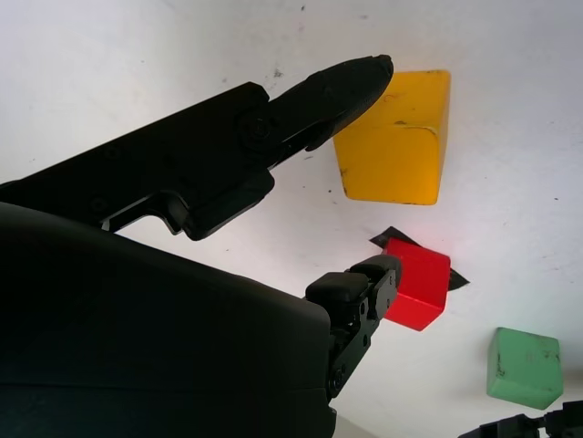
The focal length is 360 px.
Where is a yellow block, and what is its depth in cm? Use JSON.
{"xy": [392, 151], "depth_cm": 15.6}
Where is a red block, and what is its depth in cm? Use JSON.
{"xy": [422, 292], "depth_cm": 25.1}
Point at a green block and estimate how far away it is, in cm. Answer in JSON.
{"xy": [525, 376], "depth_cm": 28.9}
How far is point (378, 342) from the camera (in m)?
0.435
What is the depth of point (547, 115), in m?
0.172
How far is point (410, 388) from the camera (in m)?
0.515
